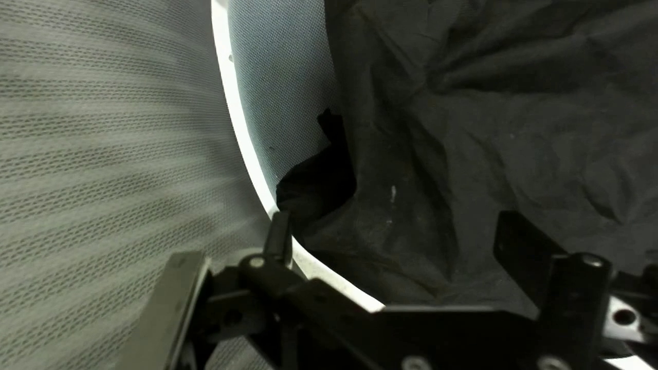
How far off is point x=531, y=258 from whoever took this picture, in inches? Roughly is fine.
Close to 5in.
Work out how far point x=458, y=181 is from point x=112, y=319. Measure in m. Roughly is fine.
About 0.19m.
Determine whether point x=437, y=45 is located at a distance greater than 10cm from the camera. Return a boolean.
true
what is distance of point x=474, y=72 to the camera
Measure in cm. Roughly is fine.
Roughly 22cm from the viewpoint.
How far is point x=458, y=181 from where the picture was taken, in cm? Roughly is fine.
It's 23cm away.
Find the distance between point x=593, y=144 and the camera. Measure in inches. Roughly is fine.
Point x=593, y=144 sits about 9in away.
